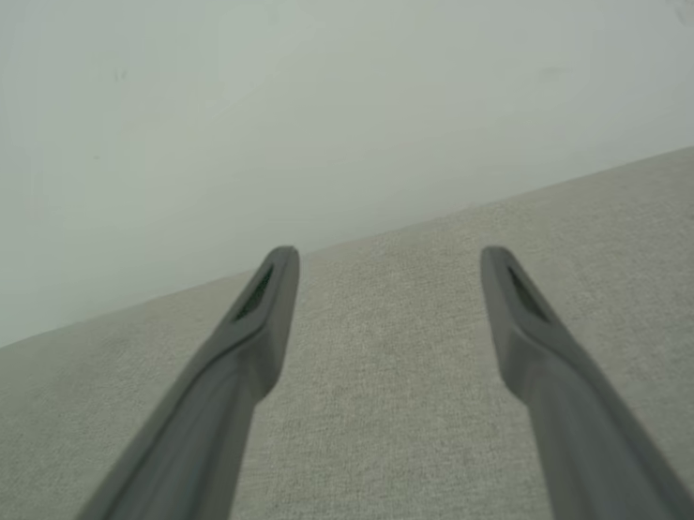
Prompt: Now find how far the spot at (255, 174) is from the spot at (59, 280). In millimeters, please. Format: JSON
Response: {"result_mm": 442}

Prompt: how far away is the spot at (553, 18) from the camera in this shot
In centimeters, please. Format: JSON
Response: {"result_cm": 51.9}

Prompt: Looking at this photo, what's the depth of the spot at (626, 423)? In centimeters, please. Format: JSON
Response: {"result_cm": 6.3}

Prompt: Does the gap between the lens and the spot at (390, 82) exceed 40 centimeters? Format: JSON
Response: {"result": true}

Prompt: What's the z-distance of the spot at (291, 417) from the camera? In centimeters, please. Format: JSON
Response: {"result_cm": 29.7}

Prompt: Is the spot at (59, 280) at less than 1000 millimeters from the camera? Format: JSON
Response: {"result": true}

